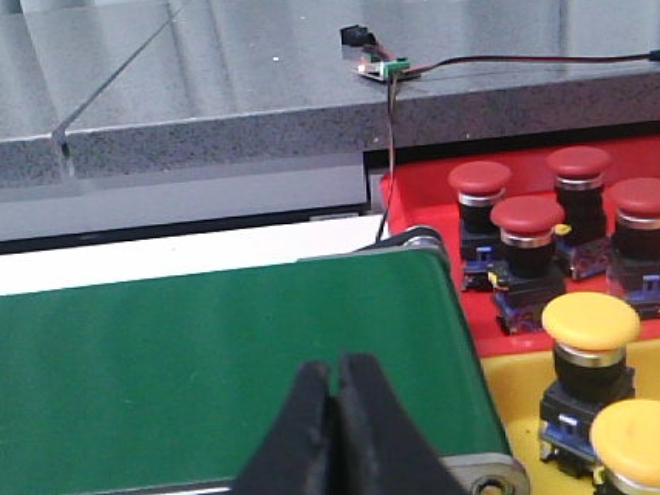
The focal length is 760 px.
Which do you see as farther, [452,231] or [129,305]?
[452,231]

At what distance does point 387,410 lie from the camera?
95 millimetres

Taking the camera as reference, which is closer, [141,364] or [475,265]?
[141,364]

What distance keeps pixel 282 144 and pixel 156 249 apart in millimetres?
129

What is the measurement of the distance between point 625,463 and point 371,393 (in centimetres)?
18.6

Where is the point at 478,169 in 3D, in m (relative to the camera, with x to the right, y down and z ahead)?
(0.090, -0.047, 0.461)

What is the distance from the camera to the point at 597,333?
12.10 inches

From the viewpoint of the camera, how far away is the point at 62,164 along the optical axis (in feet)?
1.853

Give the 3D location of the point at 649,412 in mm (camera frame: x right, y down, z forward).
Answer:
(111, 57, 269)

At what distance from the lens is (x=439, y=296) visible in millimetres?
358

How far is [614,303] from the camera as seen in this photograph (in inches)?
12.70

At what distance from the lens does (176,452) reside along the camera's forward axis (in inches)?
11.33

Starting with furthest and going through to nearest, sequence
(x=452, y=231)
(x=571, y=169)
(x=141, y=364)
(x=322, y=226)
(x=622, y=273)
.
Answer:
(x=322, y=226) > (x=452, y=231) > (x=571, y=169) > (x=622, y=273) > (x=141, y=364)

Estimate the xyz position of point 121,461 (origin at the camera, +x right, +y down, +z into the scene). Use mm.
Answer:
(-77, 79, 287)

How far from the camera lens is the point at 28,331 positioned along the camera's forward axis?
0.371 metres

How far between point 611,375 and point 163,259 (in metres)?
0.355

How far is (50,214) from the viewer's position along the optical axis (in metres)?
0.602

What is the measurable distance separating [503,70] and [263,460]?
54.0 centimetres

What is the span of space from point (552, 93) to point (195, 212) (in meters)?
0.286

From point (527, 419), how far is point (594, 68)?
299 mm

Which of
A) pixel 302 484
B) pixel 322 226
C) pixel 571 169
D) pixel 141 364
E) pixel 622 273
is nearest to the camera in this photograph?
pixel 302 484

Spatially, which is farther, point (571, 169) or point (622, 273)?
point (571, 169)

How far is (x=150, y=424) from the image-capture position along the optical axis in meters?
0.302
